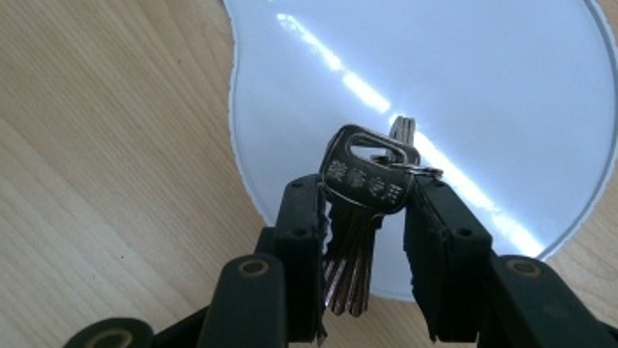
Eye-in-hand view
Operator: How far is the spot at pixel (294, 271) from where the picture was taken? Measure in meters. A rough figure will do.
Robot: 0.08 meters.
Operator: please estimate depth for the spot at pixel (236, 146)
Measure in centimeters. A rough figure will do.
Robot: It's about 17 centimeters away.
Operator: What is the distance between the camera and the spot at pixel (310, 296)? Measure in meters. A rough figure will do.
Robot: It's roughly 0.08 meters from the lens.
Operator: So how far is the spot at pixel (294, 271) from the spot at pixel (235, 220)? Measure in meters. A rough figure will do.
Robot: The distance is about 0.12 meters.
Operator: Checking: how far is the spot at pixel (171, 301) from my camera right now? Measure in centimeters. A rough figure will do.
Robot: Depth: 19 centimeters.
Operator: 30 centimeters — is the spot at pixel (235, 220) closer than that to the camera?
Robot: Yes.
